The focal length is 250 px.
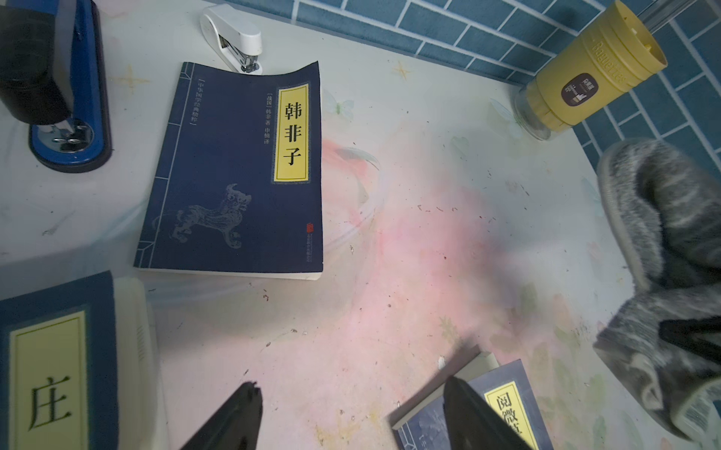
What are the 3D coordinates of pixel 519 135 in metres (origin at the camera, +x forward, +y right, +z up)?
(0.449, 0.298, 0.174)

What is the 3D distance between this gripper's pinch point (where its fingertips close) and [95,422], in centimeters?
10.6

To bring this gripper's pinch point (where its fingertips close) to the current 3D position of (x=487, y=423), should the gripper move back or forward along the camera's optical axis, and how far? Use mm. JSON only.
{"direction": "back", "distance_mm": 28}

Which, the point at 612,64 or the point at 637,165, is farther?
the point at 612,64

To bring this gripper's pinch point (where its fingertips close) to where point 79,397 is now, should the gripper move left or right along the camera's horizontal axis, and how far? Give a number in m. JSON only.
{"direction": "left", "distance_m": 0.113}

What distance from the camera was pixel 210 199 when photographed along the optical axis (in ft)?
0.654

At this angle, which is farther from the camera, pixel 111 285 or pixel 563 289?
pixel 563 289

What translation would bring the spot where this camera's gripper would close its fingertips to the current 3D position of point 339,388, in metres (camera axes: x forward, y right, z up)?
(0.107, -0.010, -0.060)

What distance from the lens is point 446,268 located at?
283 millimetres

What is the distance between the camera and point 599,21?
1.173ft

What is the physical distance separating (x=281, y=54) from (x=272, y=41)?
0.058 ft

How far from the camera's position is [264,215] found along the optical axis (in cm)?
20.6

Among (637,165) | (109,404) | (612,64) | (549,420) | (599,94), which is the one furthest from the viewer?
(599,94)

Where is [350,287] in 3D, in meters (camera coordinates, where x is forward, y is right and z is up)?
(0.231, -0.002, -0.041)

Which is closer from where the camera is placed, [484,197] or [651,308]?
[651,308]

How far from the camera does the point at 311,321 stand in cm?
20.9

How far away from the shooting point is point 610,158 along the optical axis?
0.161 meters

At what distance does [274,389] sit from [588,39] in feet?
1.877

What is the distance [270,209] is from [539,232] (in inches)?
15.21

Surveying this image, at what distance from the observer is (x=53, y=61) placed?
5.73 inches

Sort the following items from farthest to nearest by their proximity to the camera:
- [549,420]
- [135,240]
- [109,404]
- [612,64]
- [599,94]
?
[599,94] → [612,64] → [549,420] → [135,240] → [109,404]

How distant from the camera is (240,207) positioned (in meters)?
0.203

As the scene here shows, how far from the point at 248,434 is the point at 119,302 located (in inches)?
3.54

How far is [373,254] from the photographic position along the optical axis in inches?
9.92

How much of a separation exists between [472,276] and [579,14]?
496 mm

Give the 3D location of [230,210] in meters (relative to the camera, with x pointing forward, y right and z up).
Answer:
(0.201, -0.097, 0.022)

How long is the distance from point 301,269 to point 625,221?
221 millimetres
